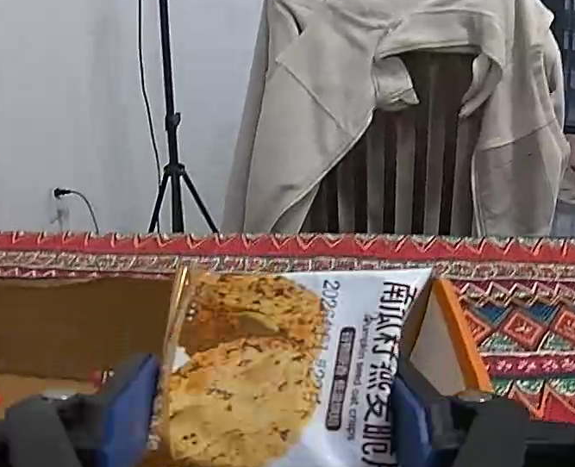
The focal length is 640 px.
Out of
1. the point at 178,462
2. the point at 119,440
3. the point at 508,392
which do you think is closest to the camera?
the point at 119,440

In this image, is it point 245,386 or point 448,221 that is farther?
point 448,221

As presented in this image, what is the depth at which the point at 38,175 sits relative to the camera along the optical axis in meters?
1.439

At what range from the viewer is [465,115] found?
3.300ft

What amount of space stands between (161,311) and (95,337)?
1.78 inches

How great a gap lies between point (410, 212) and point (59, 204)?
2.997 feet

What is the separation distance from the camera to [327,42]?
3.327 ft

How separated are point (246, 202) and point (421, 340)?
83.1 cm

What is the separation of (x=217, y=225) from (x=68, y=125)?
509 millimetres

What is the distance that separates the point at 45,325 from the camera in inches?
13.64

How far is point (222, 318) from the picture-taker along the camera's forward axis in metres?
0.144

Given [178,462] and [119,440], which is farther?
[178,462]

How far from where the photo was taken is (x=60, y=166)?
5.120ft

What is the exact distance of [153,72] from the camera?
162.3 centimetres

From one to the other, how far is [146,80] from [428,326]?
1.460m

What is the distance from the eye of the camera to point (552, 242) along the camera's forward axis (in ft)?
1.717

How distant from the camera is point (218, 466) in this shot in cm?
12.0

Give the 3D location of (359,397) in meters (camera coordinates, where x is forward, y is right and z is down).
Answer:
(0.127, 0.015, 0.033)

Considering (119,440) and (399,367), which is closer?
(119,440)

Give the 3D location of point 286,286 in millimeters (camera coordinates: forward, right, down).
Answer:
(147, 0, 12)

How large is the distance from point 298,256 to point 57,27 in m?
1.261

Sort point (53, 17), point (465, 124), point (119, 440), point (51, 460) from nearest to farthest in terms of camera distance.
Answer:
point (51, 460), point (119, 440), point (465, 124), point (53, 17)

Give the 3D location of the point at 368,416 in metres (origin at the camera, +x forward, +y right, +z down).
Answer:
(0.124, 0.016, 0.037)
